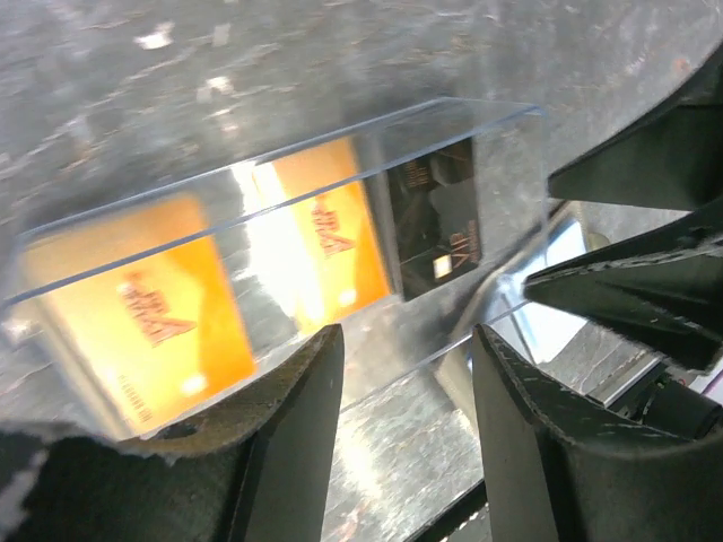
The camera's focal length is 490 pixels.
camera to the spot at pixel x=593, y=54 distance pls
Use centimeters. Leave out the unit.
28.9

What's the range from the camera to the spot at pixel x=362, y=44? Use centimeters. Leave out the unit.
21.4

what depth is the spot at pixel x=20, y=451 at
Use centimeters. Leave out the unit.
3.5

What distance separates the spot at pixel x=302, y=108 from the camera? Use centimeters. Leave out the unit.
21.2

